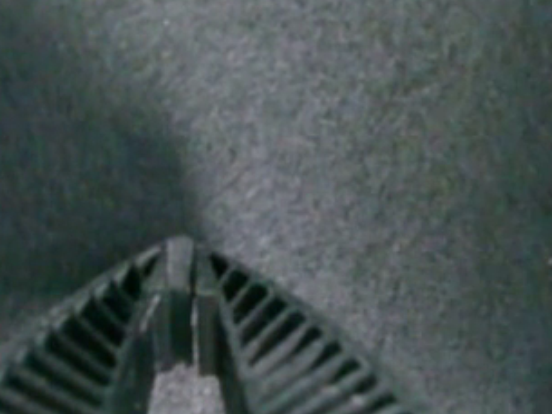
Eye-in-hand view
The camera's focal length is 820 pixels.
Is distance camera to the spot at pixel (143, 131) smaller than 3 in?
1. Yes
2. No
2

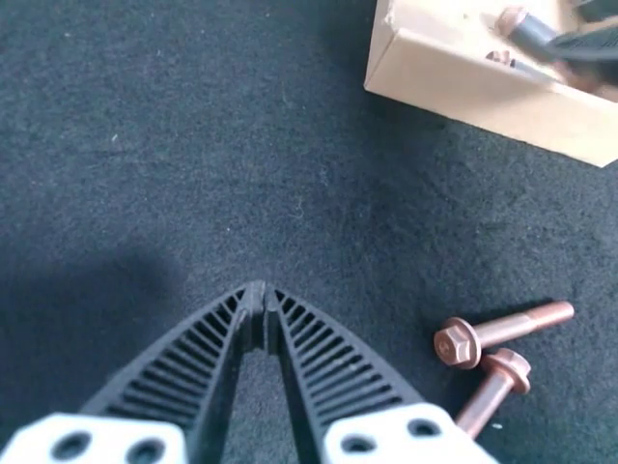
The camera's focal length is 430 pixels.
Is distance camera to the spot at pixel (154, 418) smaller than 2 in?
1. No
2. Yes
1

